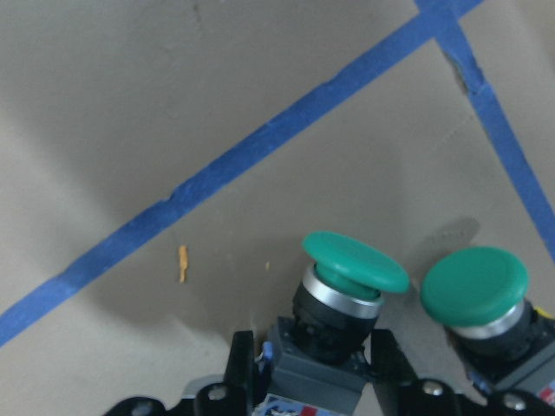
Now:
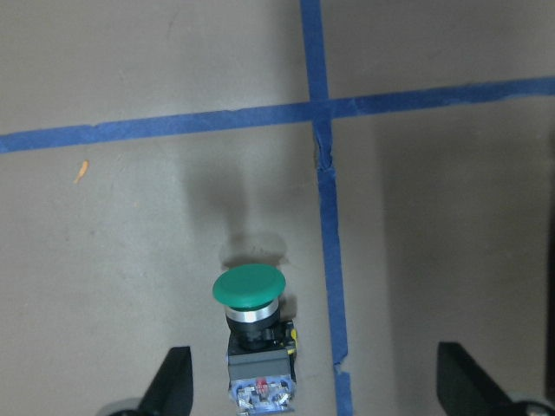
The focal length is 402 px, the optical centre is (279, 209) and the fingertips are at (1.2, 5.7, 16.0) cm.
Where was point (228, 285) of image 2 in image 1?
[454, 300]
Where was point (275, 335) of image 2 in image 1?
[539, 327]
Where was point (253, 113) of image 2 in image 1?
[358, 69]
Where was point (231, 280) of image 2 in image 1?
[451, 291]
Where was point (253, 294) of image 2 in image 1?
[497, 296]
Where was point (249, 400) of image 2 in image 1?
out of view
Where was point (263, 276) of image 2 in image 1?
[489, 268]
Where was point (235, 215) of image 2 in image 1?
[398, 209]
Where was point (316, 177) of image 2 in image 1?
[471, 106]
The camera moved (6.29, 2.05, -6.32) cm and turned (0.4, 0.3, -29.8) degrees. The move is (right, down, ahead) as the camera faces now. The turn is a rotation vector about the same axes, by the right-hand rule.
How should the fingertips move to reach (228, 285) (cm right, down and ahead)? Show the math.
In image 1: (454, 300)
Lens distortion: small
Corrected for the turn = (454, 300) rotated by (-0.4, -0.3, 29.8) degrees = (383, 377)
Disparity in x = 383 - 228 = 155 px
Pixels from centre = 383 - 279 = 104 px
Depth = (focal length · move right - pixels from centre · move ahead) / disparity = (402 · 6.29 - 104 · (-6.32)) / 155 = (2528.58 - (-657.28)) / 155 = 3185.86 / 155 = 20.6 cm
Right of the camera = (x - centre x) · depth / focal length = (228 - 279) · 20.6 / 402 = -2.6 cm
Down from the camera = (y - centre y) · depth / focal length = (285 - 209) · 20.6 / 402 = 3.9 cm
Offset = (right, down, depth) - fingertips = (-2.6, 3.9, 20.6) - (1.2, 5.7, 16.0) = (-3.8, -1.8, 4.6) cm
Between the fingers? no
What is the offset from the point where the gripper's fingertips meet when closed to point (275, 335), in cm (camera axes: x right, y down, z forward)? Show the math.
In image 1: (539, 327)
Lens distortion: small
Corrected for the turn = (539, 327) rotated by (-0.4, -0.3, 29.8) degrees = (443, 443)
Disparity in x = 443 - 275 = 168 px
Pixels from centre = 443 - 279 = 164 px
Depth = (focal length · move right - pixels from centre · move ahead) / disparity = (402 · 6.29 - 164 · (-6.32)) / 168 = (2528.58 - (-1036.48)) / 168 = 3565.06 / 168 = 21.2 cm
Right of the camera = (x - centre x) · depth / focal length = (275 - 279) · 21.2 / 402 = -0.2 cm
Down from the camera = (y - centre y) · depth / focal length = (335 - 209) · 21.2 / 402 = 6.6 cm
Offset = (right, down, depth) - fingertips = (-0.2, 6.6, 21.2) - (1.2, 5.7, 16.0) = (-1.4, 0.9, 5.2) cm
Between the fingers? no
